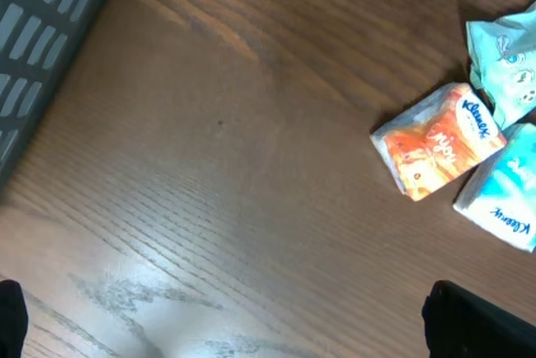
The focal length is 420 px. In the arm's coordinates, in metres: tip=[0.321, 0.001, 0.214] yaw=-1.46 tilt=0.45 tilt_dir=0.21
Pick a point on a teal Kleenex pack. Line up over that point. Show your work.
Teal Kleenex pack: pixel (521, 185)
Going straight down, the gripper lands at: (232, 203)
Gap right in the picture ≈ 0.193 m
Gap up in the picture ≈ 0.020 m
Picture right, in the arm's axes = (cos(yaw), sin(yaw)) = (cos(-1.46), sin(-1.46)) = (0.111, -0.994)
Picture up, in the arm's axes = (-sin(yaw), cos(yaw)) = (0.994, 0.111)
Move = gap right × picture right + gap up × picture up = 0.193 × (0.111, -0.994) + 0.020 × (0.994, 0.111) = (0.041, -0.190) m
Goal = tip + move = (0.321, 0.001) + (0.041, -0.190) = (0.362, -0.189) m
Distance to move = √(0.041² + (-0.190)²) = 0.194 m
Lined up before moving (within 0.02 m)? 0.194 ≥ 0.02, so no
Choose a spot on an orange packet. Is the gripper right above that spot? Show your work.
Orange packet: pixel (439, 139)
Going straight down, the gripper lands at: (232, 203)
Gap right in the picture ≈ 0.137 m
Gap up in the picture ≈ 0.049 m
Picture right, in the arm's axes = (cos(yaw), sin(yaw)) = (cos(-1.46), sin(-1.46)) = (0.111, -0.994)
Picture up, in the arm's axes = (-sin(yaw), cos(yaw)) = (0.994, 0.111)
Move = gap right × picture right + gap up × picture up = 0.137 × (0.111, -0.994) + 0.049 × (0.994, 0.111) = (0.064, -0.131) m
Goal = tip + move = (0.321, 0.001) + (0.064, -0.131) = (0.385, -0.130) m
Distance to move = √(0.064² + (-0.131)²) = 0.146 m
Lined up (within 0.02 m)? 0.146 ≥ 0.02, so no
